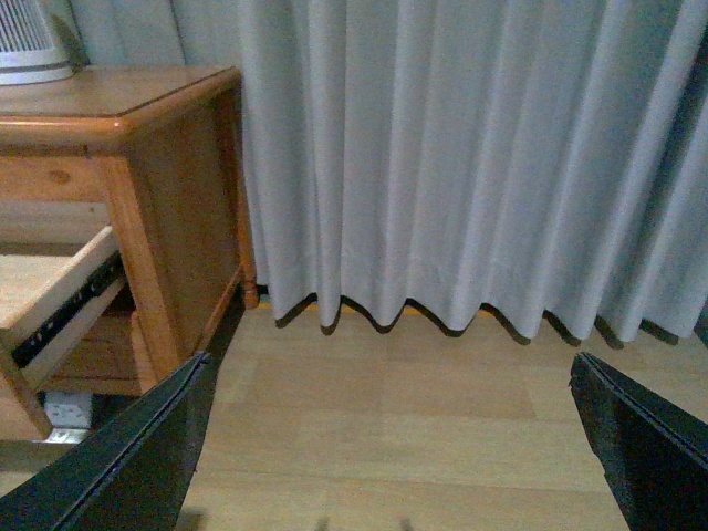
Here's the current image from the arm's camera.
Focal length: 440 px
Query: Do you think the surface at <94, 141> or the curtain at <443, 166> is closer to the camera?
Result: The surface at <94, 141>
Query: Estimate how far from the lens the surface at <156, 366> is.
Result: 0.604 m
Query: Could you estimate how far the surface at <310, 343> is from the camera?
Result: 0.934 m
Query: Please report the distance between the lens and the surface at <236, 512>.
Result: 0.614 m
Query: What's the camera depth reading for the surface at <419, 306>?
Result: 1.028 m
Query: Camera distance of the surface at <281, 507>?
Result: 0.625 m
